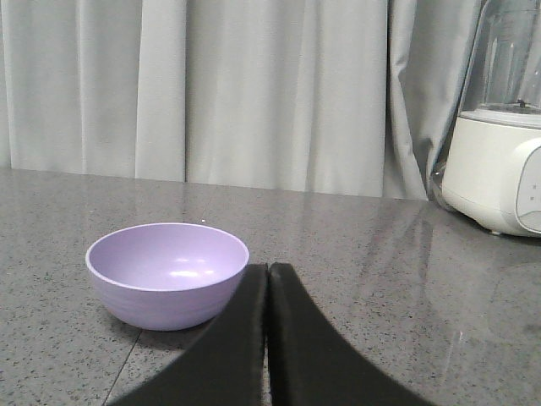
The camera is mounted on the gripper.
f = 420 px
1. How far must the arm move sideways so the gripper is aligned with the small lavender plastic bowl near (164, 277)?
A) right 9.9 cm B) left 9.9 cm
B)
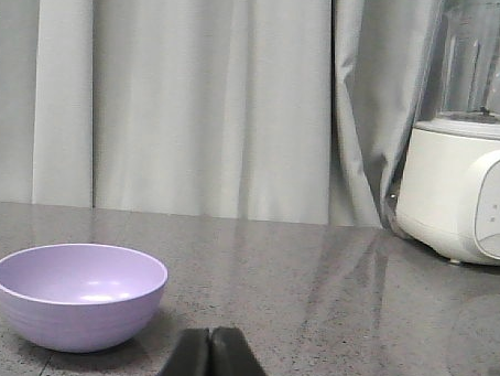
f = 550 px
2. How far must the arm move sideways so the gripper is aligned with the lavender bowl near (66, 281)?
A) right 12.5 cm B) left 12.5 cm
B)
